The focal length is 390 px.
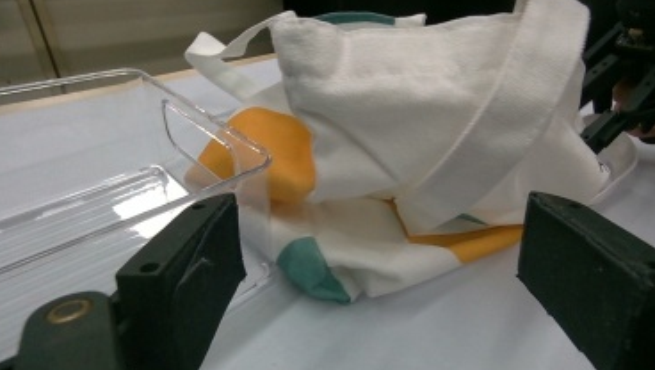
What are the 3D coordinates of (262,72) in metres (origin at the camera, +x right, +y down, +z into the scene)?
(-0.083, -0.146, 0.505)

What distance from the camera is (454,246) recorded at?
20.9cm

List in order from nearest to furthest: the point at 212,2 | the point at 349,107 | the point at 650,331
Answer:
1. the point at 650,331
2. the point at 349,107
3. the point at 212,2

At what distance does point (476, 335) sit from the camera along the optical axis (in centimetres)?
19.9

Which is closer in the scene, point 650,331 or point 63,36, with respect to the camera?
point 650,331

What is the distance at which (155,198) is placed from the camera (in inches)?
10.94

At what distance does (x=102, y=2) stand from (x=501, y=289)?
62.31 inches

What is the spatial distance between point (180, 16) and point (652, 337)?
5.791 ft

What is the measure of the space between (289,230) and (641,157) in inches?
15.10

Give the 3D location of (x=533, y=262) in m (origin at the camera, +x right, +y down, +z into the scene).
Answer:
(0.049, 0.018, 0.089)

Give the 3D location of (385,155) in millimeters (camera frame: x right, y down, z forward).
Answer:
(27, -14, 180)

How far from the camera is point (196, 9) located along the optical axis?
159.2cm

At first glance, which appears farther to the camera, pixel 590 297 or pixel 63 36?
pixel 63 36

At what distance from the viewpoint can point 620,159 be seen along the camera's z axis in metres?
0.345

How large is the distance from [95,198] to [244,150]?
0.488 ft

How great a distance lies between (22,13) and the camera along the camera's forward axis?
3.969ft

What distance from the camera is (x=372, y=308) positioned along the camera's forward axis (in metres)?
0.210

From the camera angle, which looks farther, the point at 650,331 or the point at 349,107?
the point at 349,107

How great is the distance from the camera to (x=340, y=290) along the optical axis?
0.198 metres

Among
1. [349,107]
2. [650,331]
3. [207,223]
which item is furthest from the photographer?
[349,107]

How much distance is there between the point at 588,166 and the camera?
0.215 m

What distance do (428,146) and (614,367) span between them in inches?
4.78
